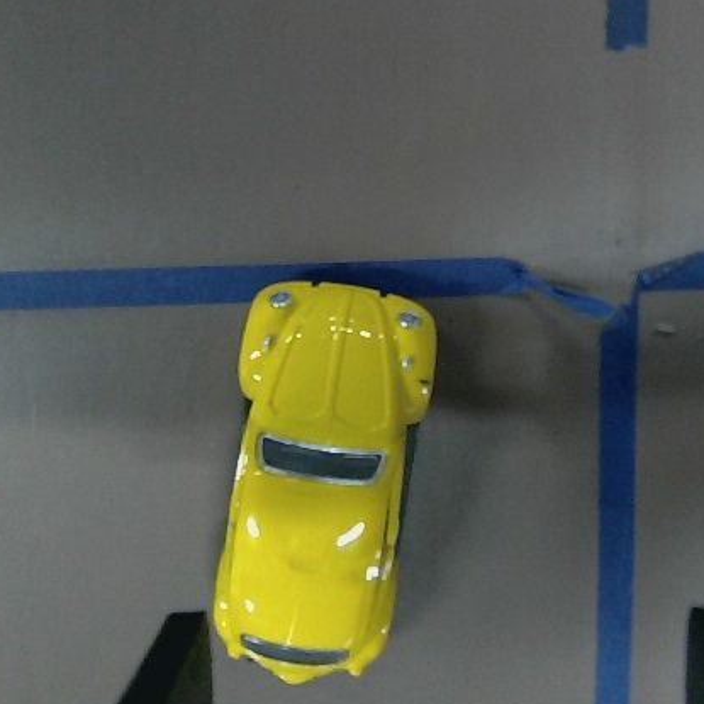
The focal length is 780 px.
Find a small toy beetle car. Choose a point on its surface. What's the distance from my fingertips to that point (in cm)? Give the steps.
Where the fingertips would meet: pixel (451, 620), depth ≈ 16.0 cm
Small toy beetle car: pixel (324, 496), depth ≈ 18.3 cm
Ahead = object depth − fingertip depth = 18.3 − 16.0 = 2.3 cm
Right of the fingertips ≈ -2.8 cm
Down from the fingertips ≈ -2.1 cm
Straight-line distance = √(ahead² + right² + down²) = √(2.3² + (-2.8)² + (-2.1)²) = 4.2 cm
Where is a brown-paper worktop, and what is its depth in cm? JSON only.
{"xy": [50, 114], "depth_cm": 20.3}
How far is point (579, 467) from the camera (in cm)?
22.0
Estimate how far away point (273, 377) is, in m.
0.19
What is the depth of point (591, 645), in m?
0.23
